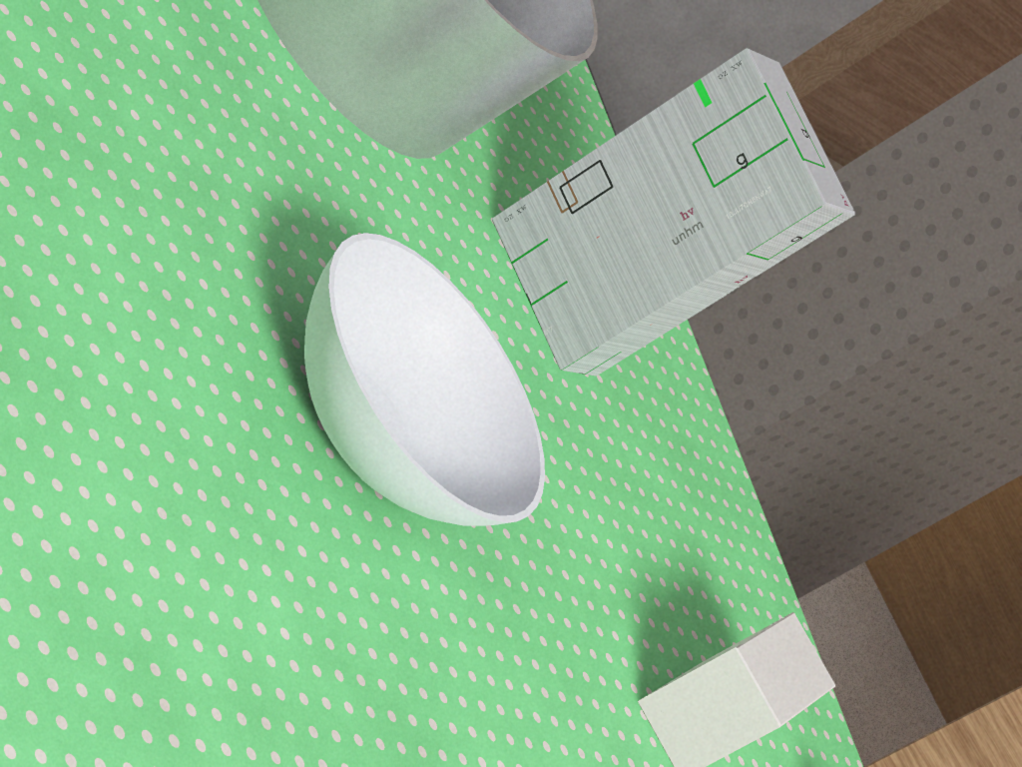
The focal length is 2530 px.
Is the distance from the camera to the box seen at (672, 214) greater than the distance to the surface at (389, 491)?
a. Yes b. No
a
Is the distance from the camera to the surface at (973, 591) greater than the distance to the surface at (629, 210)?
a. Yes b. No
a
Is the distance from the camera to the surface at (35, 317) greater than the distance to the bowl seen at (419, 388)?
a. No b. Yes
a
